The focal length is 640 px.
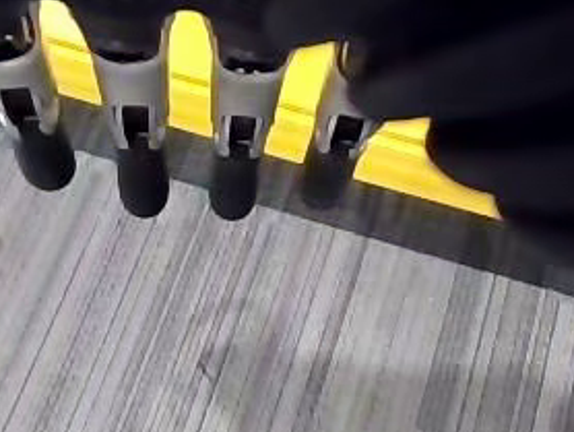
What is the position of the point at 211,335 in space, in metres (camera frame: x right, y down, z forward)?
(-0.077, 0.119, 0.637)

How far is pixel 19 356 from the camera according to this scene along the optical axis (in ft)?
2.012

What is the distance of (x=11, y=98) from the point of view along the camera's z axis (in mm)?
124

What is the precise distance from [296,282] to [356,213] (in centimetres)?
10.1

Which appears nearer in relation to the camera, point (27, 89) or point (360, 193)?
point (27, 89)

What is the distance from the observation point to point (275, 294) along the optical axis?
661 millimetres

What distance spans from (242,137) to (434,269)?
0.559m

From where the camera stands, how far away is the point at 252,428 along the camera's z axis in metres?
0.598

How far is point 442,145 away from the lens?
0.219 feet

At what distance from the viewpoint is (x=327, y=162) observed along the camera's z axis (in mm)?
166

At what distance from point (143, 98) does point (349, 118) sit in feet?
0.127

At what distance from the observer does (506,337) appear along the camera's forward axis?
657mm

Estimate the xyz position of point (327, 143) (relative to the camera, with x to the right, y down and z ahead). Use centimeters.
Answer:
(0.8, -1.5, 14.4)

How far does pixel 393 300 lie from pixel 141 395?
0.271 metres

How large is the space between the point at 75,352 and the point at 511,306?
1.438ft

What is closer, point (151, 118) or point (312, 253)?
point (151, 118)

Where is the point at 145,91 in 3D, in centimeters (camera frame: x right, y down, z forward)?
(-2.7, -2.3, 12.3)

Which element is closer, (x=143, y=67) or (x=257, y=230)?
(x=143, y=67)

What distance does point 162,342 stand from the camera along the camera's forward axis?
24.83 inches

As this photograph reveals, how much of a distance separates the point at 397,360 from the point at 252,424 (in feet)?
0.511

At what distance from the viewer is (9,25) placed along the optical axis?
0.273 ft
